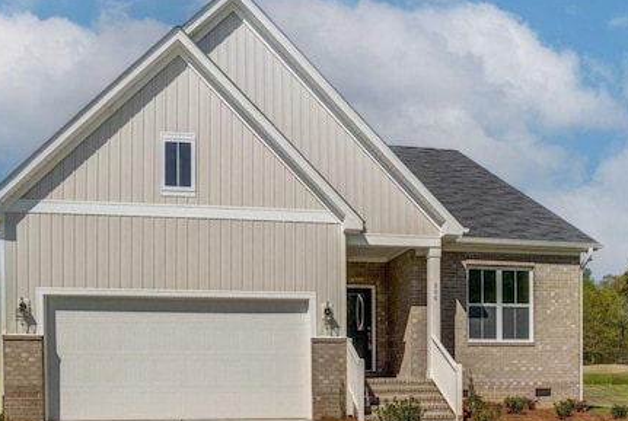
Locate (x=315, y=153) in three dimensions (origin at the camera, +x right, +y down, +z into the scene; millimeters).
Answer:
(24, -1201, 15304)

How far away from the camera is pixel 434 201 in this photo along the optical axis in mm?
15253

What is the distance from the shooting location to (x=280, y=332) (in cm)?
1370

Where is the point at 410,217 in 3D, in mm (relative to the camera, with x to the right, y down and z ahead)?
(1997, 152, 15262)

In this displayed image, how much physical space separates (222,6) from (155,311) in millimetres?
6659

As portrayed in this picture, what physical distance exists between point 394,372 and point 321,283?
3.57 m

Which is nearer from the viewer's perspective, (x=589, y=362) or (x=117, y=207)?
(x=117, y=207)

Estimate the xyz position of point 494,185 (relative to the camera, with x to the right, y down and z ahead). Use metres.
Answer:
(4.76, -0.66, 19.49)

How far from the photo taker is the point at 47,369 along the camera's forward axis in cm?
1254

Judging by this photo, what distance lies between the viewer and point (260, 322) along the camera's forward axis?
44.6ft

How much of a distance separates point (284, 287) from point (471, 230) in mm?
4970

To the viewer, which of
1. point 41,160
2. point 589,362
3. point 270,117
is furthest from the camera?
point 589,362

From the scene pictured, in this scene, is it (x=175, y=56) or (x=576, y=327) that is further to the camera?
(x=576, y=327)

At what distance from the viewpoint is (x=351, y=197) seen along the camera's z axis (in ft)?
49.5

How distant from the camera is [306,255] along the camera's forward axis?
13.8m

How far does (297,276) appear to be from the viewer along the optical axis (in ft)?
45.0

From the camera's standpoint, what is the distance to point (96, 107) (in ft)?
42.0

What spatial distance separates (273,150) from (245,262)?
2209 mm

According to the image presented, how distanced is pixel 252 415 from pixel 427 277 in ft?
15.4

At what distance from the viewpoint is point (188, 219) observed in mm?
13229

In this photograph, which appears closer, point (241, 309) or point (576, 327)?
point (241, 309)

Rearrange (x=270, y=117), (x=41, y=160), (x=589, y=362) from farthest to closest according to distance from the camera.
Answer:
(x=589, y=362) → (x=270, y=117) → (x=41, y=160)

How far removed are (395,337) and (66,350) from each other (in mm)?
7179
